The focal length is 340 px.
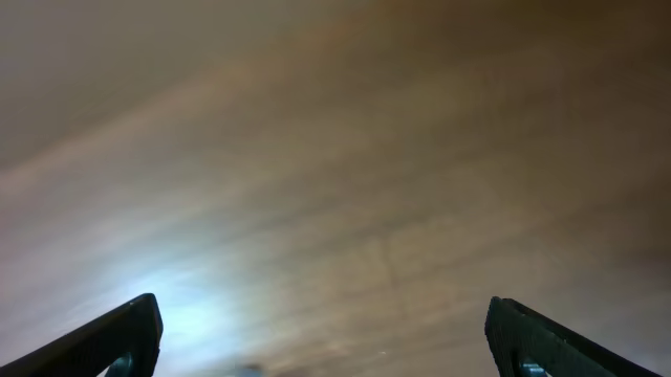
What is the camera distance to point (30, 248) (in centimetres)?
45.8

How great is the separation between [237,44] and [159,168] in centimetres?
19.2

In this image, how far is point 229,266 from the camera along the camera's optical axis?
396mm

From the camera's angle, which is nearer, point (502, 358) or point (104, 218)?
point (502, 358)

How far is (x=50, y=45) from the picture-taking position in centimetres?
40.1

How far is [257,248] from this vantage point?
1.294ft

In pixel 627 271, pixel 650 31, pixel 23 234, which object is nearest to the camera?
pixel 627 271

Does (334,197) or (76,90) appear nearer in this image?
(334,197)

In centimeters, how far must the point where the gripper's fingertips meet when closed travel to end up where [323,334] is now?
29.0

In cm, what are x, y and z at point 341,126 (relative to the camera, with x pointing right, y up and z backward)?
(1.1, 7.3, -40.8)

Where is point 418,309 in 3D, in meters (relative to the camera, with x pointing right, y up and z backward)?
(0.088, -0.125, -0.345)

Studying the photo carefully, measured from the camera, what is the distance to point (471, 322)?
0.33 metres

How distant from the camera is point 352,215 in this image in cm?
38.1

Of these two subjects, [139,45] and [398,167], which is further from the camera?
[139,45]

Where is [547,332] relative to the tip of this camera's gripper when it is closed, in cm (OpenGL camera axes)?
(4.6, 0.4, 2.3)

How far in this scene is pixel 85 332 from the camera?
68mm

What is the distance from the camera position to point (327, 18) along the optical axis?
44.4 centimetres

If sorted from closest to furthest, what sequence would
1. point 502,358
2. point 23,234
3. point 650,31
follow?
point 502,358 → point 650,31 → point 23,234

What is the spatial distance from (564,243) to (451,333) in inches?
5.62

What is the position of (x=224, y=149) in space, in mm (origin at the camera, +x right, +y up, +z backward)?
(-137, 48, -433)

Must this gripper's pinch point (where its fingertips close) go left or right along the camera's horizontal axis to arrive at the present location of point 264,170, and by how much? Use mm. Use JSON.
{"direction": "left", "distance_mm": 82}

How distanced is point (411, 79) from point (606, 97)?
0.20m

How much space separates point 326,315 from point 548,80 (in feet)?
1.16

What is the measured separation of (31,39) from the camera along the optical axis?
1.289 ft

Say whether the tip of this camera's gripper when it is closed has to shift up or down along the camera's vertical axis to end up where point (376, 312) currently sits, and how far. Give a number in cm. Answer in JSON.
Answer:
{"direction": "down", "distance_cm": 9.6}

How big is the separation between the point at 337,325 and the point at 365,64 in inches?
12.05

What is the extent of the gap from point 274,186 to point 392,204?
141mm
